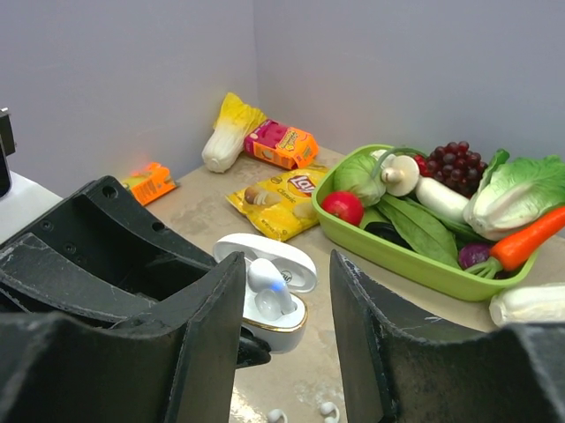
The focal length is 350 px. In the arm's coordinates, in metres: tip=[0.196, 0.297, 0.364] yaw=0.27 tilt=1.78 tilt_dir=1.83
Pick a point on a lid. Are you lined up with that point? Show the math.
Lid: at (295, 264)
Spot straight below the gripper: (287, 281)
Gap right in the picture ≈ 0.004 m
Gap up in the picture ≈ 0.005 m
Picture right, in the arm's axes = (cos(yaw), sin(yaw)) = (cos(0.27), sin(0.27)) = (0.964, 0.267)
Picture up, in the arm's axes = (-sin(yaw), cos(yaw)) = (-0.267, 0.964)
Move = gap right * picture right + gap up * picture up = 0.004 * (0.964, 0.267) + 0.005 * (-0.267, 0.964) = (0.003, 0.006) m
New position = tip + move = (0.196, 0.297) + (0.003, 0.006) = (0.199, 0.303) m
Length of the move = sqrt(0.003^2 + 0.006^2) = 0.007 m
Lined up (within 0.02 m)? 0.007 < 0.02, so yes
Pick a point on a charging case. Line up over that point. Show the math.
Charging case: at (283, 334)
Spot straight below the gripper: (287, 281)
Gap right in the picture ≈ -0.003 m
Gap up in the picture ≈ -0.019 m
Picture right, in the arm's axes = (cos(yaw), sin(yaw)) = (cos(0.27), sin(0.27)) = (0.964, 0.267)
Picture up, in the arm's axes = (-sin(yaw), cos(yaw)) = (-0.267, 0.964)
Move = gap right * picture right + gap up * picture up = -0.003 * (0.964, 0.267) + (-0.019) * (-0.267, 0.964) = (0.002, -0.019) m
New position = tip + move = (0.196, 0.297) + (0.002, -0.019) = (0.198, 0.278) m
Length of the move = sqrt(0.002^2 + (-0.019)^2) = 0.019 m
Lined up to begin with (within 0.02 m)? 0.019 < 0.02, so yes
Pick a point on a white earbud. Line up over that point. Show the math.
White earbud: at (266, 281)
Spot straight below the gripper: (287, 281)
Gap right in the picture ≈ -0.009 m
Gap up in the picture ≈ -0.004 m
Picture right, in the arm's axes = (cos(yaw), sin(yaw)) = (cos(0.27), sin(0.27)) = (0.964, 0.267)
Picture up, in the arm's axes = (-sin(yaw), cos(yaw)) = (-0.267, 0.964)
Move = gap right * picture right + gap up * picture up = -0.009 * (0.964, 0.267) + (-0.004) * (-0.267, 0.964) = (-0.008, -0.006) m
New position = tip + move = (0.196, 0.297) + (-0.008, -0.006) = (0.188, 0.291) m
Length of the move = sqrt((-0.008)^2 + (-0.006)^2) = 0.010 m
Lined up to begin with (within 0.02 m)? 0.010 < 0.02, so yes
